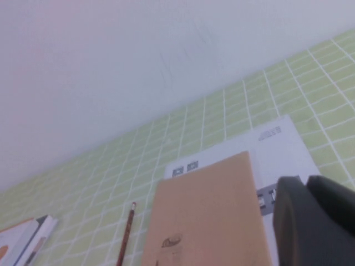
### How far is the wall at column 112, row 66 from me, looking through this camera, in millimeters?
788 millimeters.

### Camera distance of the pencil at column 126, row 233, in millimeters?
496 millimeters.

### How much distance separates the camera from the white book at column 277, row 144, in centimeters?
45.1 centimeters.

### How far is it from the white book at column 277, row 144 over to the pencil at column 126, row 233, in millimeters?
251 millimeters.

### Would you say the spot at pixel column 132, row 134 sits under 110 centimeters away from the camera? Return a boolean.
True

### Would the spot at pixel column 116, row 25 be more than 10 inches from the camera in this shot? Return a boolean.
True

